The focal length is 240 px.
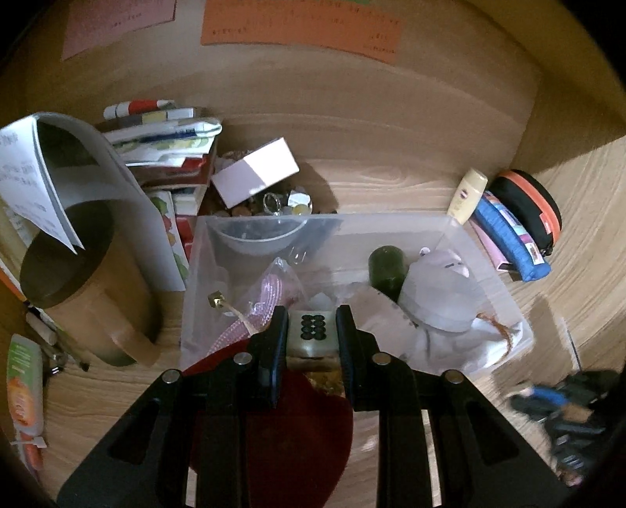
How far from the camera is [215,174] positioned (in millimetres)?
186

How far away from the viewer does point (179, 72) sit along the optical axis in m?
0.16

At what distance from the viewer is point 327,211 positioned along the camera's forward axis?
329mm

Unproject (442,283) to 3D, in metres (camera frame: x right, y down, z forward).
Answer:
(0.092, 0.021, 0.152)

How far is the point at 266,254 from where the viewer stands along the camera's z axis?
0.22 meters

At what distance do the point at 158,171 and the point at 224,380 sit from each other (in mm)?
132

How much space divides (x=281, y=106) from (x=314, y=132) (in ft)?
0.16

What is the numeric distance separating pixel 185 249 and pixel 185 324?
9.2 cm

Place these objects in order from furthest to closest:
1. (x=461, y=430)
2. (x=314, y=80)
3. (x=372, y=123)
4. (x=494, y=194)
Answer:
(x=494, y=194)
(x=372, y=123)
(x=314, y=80)
(x=461, y=430)

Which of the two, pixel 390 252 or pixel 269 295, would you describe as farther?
pixel 390 252

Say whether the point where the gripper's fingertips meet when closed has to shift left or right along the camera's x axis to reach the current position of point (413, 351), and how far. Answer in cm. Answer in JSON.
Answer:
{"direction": "right", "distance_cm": 6.6}

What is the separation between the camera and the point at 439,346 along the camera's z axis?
0.13 meters

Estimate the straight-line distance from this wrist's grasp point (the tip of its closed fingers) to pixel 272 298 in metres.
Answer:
0.03

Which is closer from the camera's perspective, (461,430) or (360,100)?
(461,430)

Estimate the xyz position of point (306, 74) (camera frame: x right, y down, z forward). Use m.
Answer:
(-0.007, -0.183, 0.195)

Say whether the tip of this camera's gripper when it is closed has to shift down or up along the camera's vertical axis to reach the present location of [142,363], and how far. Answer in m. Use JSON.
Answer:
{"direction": "down", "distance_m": 0.034}

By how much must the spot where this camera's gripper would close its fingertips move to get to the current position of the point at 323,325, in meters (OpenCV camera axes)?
(0.006, 0.000, -0.017)

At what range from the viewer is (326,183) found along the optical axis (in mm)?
301

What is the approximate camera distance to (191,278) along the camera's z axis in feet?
0.45

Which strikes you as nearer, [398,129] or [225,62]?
[225,62]

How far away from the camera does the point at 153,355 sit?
0.398 feet

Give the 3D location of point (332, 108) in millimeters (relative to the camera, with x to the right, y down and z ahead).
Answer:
(21, -160, 229)

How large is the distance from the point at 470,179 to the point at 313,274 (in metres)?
0.28

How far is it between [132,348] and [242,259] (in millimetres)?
131

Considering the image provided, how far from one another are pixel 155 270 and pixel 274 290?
130 mm

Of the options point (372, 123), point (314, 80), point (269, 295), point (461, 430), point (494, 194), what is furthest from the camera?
point (494, 194)

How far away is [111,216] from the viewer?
0.12 meters
